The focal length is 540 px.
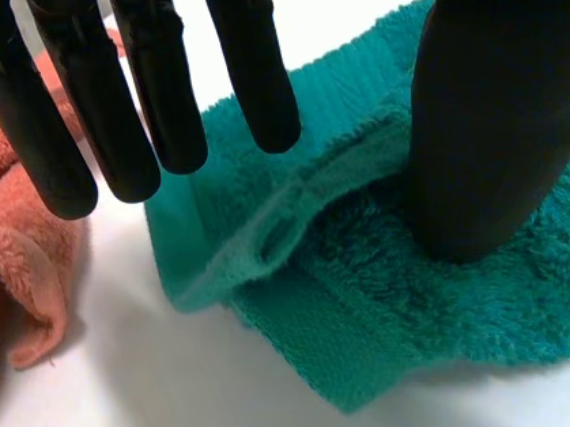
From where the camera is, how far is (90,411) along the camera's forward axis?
15.8 cm

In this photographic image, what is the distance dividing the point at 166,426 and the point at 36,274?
6.3 centimetres

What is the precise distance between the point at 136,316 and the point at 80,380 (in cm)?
2.8

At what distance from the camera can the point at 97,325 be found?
0.18 m

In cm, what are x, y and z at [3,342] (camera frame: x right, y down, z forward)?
(-10.3, 4.7, 18.5)

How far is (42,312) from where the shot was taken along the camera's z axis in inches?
6.58

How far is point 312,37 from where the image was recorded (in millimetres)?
304

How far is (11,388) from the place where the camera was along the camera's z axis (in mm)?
171

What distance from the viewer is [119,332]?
17.8cm

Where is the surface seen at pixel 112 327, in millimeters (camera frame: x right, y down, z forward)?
(-60, 40, 180)

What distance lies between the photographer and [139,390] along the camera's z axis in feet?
0.52

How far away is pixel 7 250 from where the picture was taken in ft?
0.50
